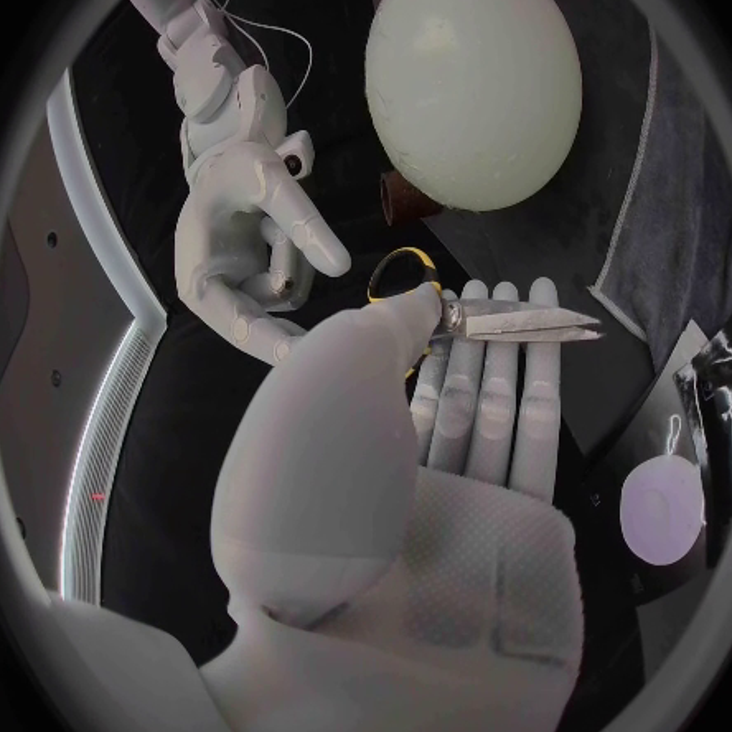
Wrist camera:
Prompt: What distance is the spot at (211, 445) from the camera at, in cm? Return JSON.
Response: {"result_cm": 65.4}

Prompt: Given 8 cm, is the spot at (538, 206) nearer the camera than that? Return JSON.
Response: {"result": false}

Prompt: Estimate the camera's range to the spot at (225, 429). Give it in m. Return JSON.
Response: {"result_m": 0.679}

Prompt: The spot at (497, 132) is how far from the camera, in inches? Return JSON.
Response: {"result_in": 3.1}

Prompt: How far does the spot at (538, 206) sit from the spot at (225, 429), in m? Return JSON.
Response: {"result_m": 0.894}

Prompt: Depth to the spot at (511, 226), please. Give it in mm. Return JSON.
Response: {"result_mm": 206}

